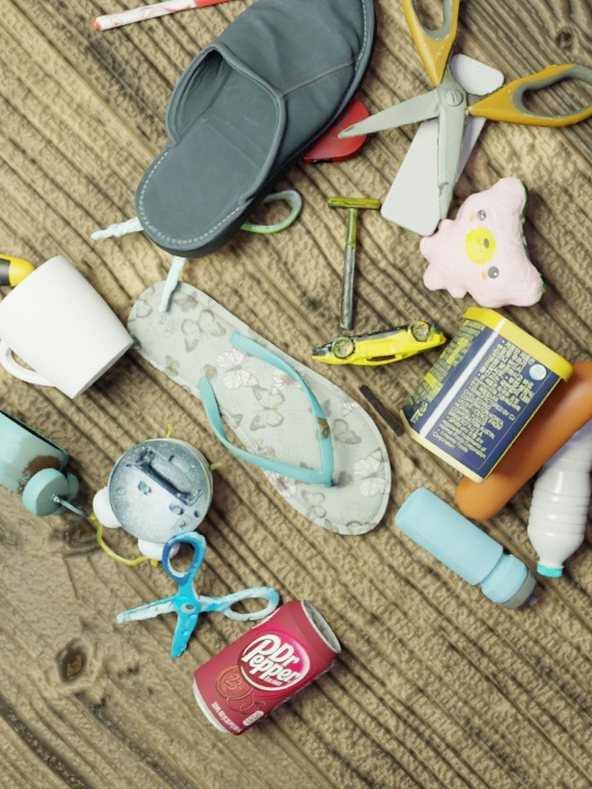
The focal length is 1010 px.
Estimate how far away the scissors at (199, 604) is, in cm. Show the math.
Edges: (165, 543), (270, 614)
Physical size across the view ≈ 10.3 cm
Apparent size = √((270 − 165)² + (614 − 543)²) = 127 px
Distance from the camera = focal length × physical size ÷ apparent size = 1010 × 10.3 ÷ 127 = 81.9 cm
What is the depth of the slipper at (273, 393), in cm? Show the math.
Edges: (152, 285), (384, 516)
Physical size across the view ≈ 26.3 cm
Apparent size = √((384 − 152)² + (516 − 285)²) = 327 px
Distance from the camera = focal length × physical size ÷ apparent size = 1010 × 26.3 ÷ 327 = 81.2 cm
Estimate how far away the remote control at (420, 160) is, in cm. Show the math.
Edges: (481, 62), (403, 228)
Physical size across the view ≈ 14.5 cm
Apparent size = √((481 − 403)² + (228 − 62)²) = 183 px
Distance from the camera = focal length × physical size ÷ apparent size = 1010 × 14.5 ÷ 183 = 80.0 cm
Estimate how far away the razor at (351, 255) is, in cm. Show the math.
Edges: (351, 197), (351, 329)
Physical size across the view ≈ 10.6 cm
Apparent size = 329 − 197 = 132 px
Distance from the camera = focal length × physical size ÷ apparent size = 1010 × 10.6 ÷ 132 = 81.1 cm
